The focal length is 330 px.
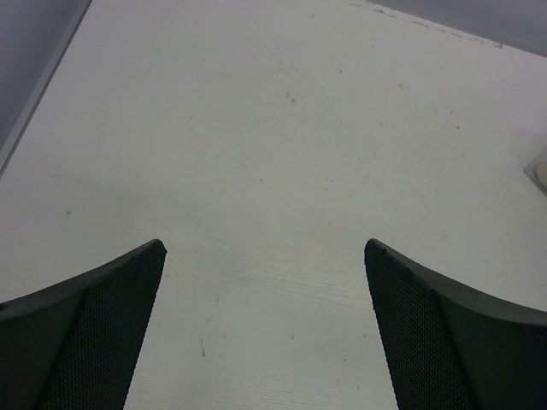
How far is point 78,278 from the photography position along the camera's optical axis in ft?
0.321

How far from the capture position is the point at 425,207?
454 millimetres

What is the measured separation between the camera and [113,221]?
0.372m

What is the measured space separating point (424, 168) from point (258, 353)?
0.333 metres

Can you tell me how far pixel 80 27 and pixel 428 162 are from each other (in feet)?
1.686

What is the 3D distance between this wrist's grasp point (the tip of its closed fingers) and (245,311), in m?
0.240

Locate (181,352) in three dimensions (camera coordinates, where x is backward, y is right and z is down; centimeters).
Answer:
(-34.5, -10.2, 15.1)

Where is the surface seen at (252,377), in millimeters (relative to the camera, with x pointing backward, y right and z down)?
(-350, -28, 180)

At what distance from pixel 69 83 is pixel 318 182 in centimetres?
33.8

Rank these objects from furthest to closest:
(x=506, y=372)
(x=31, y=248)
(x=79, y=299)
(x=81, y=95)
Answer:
(x=81, y=95), (x=31, y=248), (x=79, y=299), (x=506, y=372)

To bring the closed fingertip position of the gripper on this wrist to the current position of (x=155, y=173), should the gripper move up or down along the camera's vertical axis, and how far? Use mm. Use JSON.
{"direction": "up", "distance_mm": 65}

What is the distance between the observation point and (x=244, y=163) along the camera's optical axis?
1.386ft

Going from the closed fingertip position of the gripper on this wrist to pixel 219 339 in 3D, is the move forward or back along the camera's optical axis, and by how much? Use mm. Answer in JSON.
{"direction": "forward", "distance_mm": 207}

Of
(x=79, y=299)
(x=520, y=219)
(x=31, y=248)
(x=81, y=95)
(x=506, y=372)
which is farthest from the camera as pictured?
(x=520, y=219)

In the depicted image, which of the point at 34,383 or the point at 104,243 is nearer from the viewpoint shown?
the point at 34,383

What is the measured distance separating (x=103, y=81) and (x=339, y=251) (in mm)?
369

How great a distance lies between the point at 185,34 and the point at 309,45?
0.601ft

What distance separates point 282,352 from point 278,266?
0.306 feet

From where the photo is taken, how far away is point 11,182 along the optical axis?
36.5 centimetres

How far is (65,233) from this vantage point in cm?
35.9

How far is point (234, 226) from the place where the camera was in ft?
1.299

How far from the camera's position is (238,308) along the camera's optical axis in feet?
1.210

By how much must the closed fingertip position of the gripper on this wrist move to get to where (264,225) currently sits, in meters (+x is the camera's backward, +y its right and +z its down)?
(-0.255, -0.009, -0.002)

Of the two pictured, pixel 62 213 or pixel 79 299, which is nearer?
pixel 79 299

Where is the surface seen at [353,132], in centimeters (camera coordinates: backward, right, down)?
(-46.8, 10.5, -10.5)

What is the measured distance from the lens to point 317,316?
1.254 ft

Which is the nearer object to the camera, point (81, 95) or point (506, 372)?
point (506, 372)
